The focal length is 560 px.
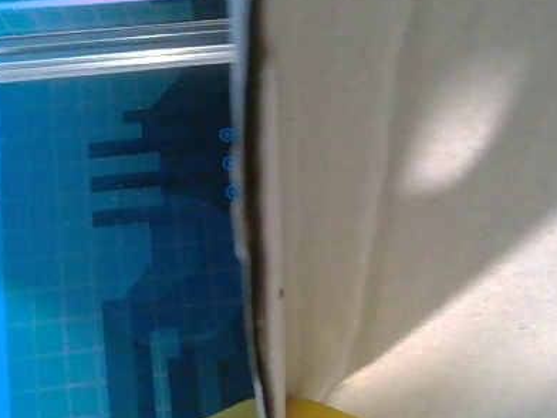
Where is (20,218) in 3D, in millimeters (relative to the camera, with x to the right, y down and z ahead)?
(-308, 11, 661)

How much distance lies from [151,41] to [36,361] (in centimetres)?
40.2

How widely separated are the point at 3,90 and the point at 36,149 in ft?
0.291

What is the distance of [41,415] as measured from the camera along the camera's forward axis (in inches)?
24.41

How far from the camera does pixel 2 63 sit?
66.8cm

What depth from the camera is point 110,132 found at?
2.259ft

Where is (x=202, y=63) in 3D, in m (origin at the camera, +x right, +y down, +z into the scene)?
(-0.096, -0.183, 0.704)

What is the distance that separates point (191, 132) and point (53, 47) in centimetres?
19.3

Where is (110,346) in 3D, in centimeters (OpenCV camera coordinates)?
(-19.5, 15.9, 64.0)

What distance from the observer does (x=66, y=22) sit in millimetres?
654

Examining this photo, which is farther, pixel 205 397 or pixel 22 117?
pixel 22 117

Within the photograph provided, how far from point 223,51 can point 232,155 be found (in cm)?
12.8

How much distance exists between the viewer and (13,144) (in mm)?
677

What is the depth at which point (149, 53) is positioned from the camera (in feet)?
2.234

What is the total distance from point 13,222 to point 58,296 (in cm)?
10.5

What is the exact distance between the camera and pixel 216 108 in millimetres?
705

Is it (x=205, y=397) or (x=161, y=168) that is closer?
(x=205, y=397)

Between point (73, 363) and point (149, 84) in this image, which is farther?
point (149, 84)

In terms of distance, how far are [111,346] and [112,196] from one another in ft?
0.581

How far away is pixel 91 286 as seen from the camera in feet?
2.138

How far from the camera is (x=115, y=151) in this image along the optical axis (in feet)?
2.247
